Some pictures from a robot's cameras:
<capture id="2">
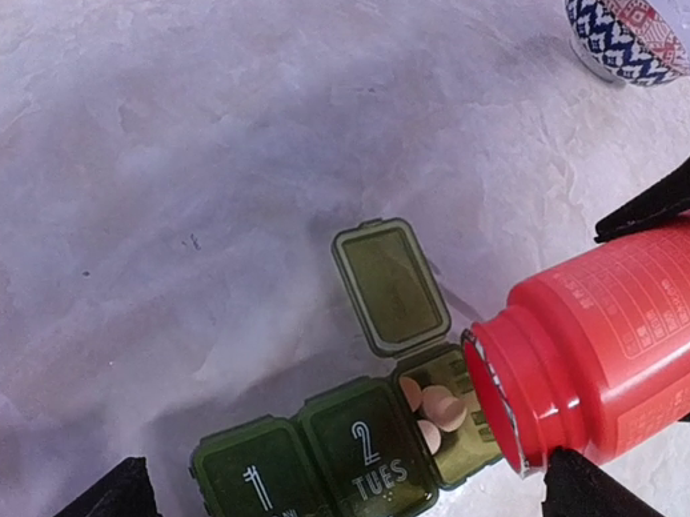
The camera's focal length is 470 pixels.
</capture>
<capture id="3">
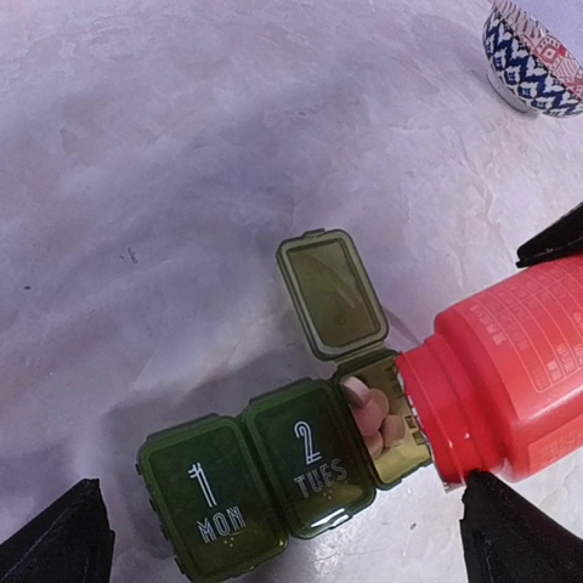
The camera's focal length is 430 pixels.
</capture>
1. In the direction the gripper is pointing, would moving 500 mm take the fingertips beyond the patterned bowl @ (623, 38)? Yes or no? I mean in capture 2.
yes
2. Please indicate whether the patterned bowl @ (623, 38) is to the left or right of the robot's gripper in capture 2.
right
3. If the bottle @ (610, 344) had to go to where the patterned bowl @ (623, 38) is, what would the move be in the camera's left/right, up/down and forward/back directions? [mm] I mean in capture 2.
124 mm to the right, 155 mm up, 159 mm forward
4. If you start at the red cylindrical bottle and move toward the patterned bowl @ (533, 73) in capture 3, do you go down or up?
up
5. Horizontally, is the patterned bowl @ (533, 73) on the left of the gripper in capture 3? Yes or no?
no
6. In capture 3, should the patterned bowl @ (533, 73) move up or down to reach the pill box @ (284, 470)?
down
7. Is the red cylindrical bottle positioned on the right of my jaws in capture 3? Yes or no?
yes
